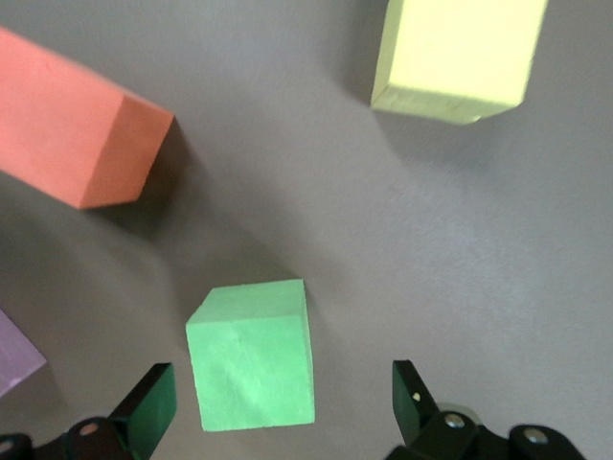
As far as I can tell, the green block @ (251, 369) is 0.186 m from the camera.
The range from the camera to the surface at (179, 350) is 0.246 m.
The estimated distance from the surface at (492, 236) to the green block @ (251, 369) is 0.166 m.
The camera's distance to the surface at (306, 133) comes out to 0.224 m.
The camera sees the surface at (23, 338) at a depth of 0.242 m.
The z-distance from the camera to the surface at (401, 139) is 0.224 m.
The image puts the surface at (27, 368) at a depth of 0.239 m.
